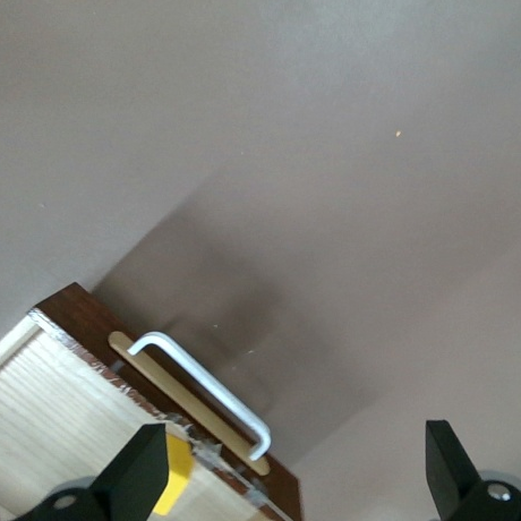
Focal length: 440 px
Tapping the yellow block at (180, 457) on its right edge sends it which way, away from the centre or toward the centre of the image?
away from the centre
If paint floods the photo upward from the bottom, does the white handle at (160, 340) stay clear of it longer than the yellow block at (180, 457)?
yes
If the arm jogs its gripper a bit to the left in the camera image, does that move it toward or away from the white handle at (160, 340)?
toward
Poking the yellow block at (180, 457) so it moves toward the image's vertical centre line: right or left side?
left
